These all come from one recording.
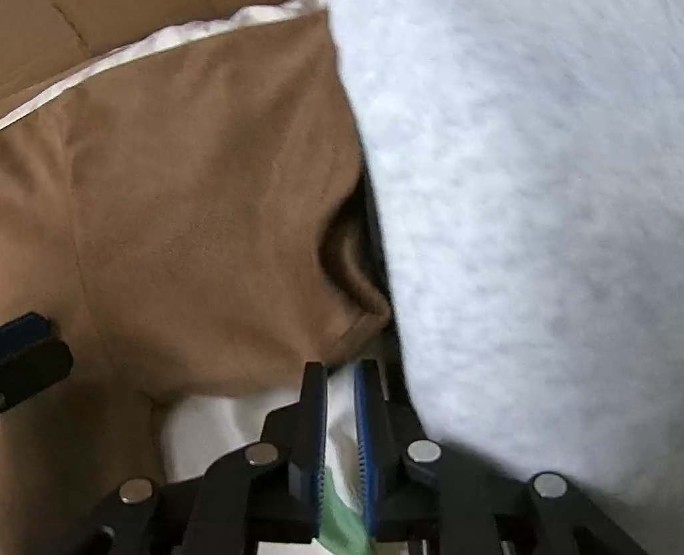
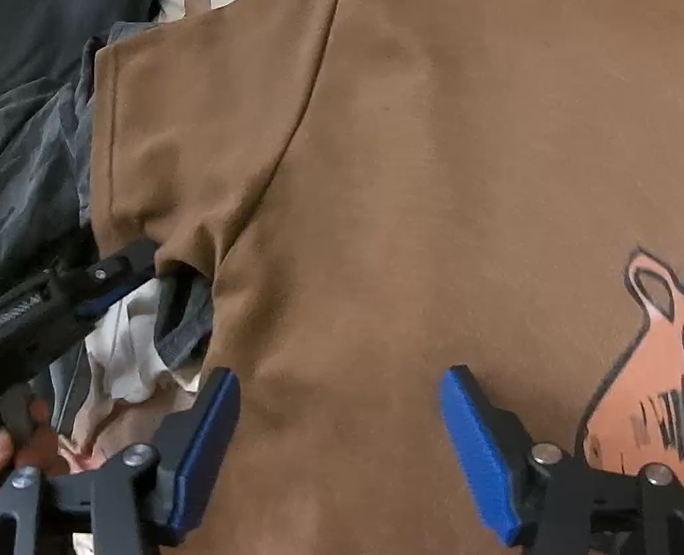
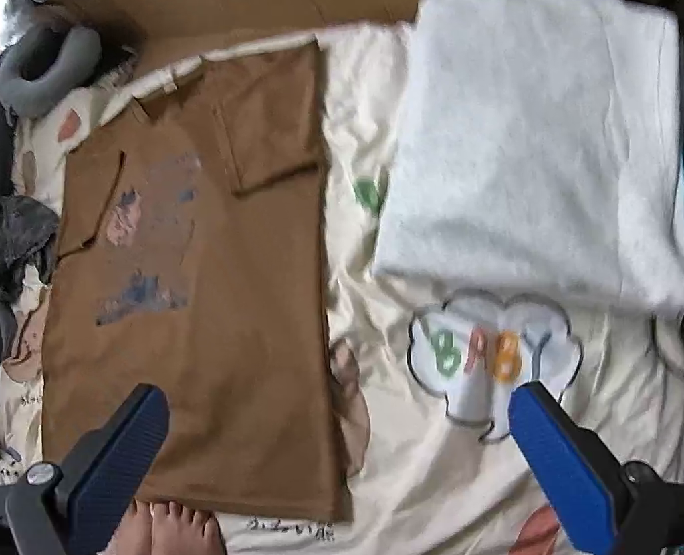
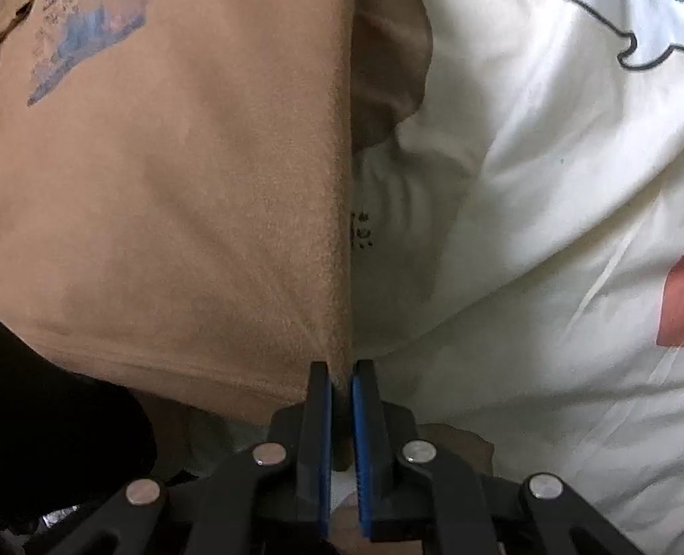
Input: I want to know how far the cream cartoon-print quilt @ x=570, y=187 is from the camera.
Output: About 7.7 in.
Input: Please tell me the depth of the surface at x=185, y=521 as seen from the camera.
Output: Its depth is about 2.5 in.
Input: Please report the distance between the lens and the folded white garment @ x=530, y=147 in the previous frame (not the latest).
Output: The depth is 11.1 in.
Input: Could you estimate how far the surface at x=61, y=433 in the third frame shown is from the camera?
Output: It's 19.7 in away.
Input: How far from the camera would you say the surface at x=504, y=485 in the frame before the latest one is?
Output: It's 12.4 in away.
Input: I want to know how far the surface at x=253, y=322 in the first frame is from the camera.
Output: Its depth is about 6.8 in.
